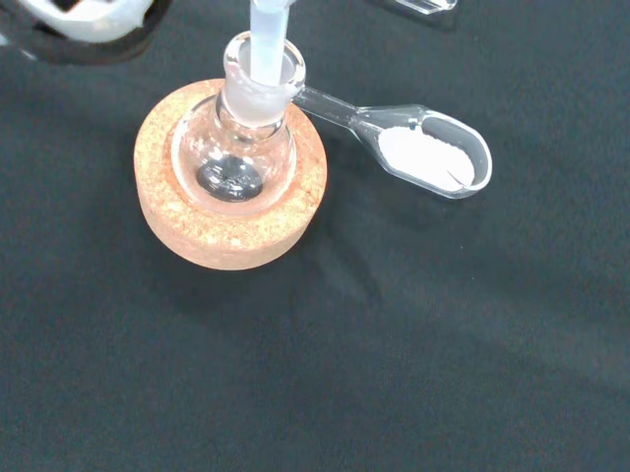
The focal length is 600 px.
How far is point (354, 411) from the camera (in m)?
0.25
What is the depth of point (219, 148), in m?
0.23
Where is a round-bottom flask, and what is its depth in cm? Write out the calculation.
Location: (232, 147)
Edge pixels: (187, 113), (290, 133)
Span in pixels = sqrt((290 - 187)^2 + (133 - 113)^2) = 105 px
Physical span: about 4.0 cm
Distance from the camera = focal length * physical span / span in pixels = 600 * 4.0 / 105 = 22.9 cm
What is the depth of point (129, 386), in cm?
23.3
